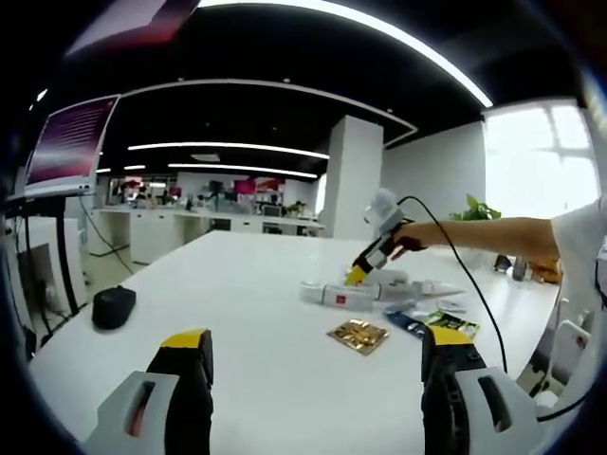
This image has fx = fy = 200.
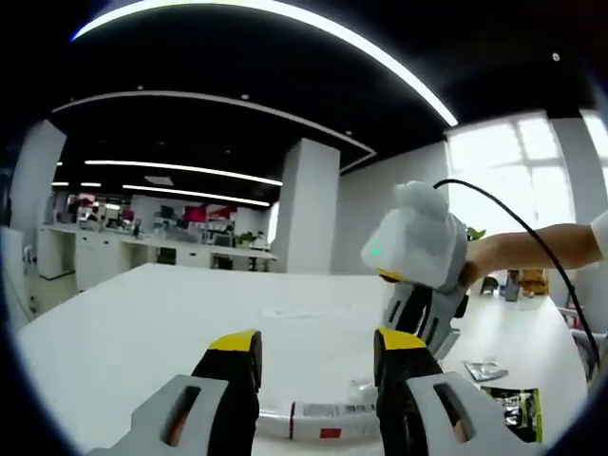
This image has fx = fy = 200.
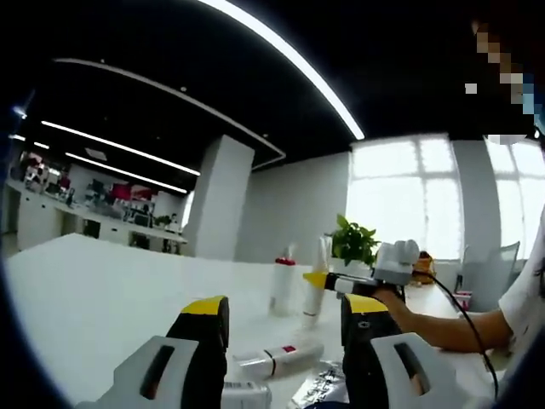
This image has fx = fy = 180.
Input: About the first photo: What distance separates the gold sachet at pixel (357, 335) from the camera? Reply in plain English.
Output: Maybe 0.24 m.
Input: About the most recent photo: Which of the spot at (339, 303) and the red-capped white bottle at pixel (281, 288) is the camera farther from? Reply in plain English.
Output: My answer is the spot at (339, 303).
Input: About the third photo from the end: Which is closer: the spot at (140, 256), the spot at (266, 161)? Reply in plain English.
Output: The spot at (140, 256), by the look of it.
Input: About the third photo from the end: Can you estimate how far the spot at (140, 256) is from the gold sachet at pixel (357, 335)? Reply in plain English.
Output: Straight line: 3.04 m.
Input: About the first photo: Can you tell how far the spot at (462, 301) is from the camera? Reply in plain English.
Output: Close to 0.36 m.
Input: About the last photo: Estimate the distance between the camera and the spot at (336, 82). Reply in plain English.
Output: Around 1.66 m.
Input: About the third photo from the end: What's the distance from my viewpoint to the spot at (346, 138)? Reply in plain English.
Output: That's 2.87 m.
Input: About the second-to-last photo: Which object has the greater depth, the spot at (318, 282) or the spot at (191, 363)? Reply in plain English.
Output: The spot at (318, 282) lies farther out.
